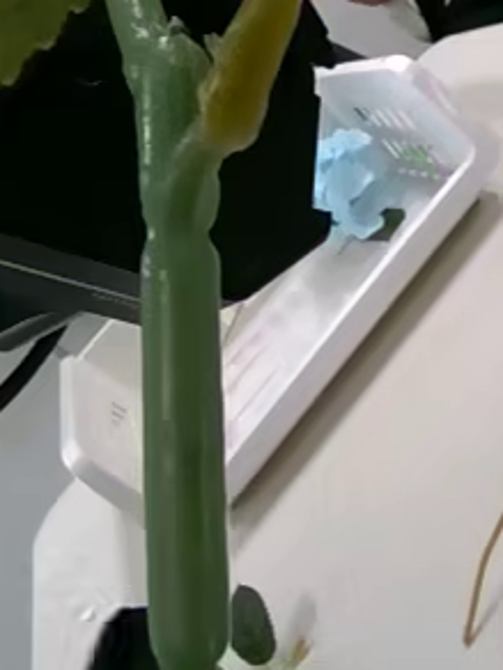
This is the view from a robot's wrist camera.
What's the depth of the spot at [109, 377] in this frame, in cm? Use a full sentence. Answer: From where the picture was taken, the spot at [109, 377] is about 84.6 centimetres away.
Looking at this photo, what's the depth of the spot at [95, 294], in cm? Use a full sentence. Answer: The distance between the lens and the spot at [95, 294] is 13.0 centimetres.
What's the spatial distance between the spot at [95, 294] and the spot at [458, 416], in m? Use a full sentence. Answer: As the crow flies, the spot at [95, 294] to the spot at [458, 416] is 0.407 metres.
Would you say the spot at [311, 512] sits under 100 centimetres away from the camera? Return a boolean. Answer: True
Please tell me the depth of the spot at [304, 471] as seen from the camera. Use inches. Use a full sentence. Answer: From where the picture was taken, the spot at [304, 471] is about 24.4 inches away.
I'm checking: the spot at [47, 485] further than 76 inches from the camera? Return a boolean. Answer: True
